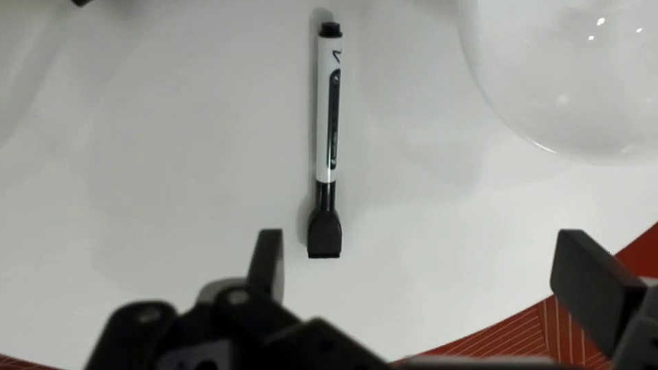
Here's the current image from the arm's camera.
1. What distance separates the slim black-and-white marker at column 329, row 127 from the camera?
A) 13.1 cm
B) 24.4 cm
B
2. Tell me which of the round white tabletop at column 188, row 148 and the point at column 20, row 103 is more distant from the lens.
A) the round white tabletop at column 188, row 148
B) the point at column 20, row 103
A
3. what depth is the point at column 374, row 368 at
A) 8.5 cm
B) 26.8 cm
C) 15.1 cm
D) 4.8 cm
A
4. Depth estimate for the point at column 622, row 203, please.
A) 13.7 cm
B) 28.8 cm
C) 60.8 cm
B
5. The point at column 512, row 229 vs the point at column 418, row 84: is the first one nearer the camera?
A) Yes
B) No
B
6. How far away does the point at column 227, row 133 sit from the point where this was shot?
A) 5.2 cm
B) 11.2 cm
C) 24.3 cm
C
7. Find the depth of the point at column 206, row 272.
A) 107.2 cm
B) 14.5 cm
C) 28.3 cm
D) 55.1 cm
C
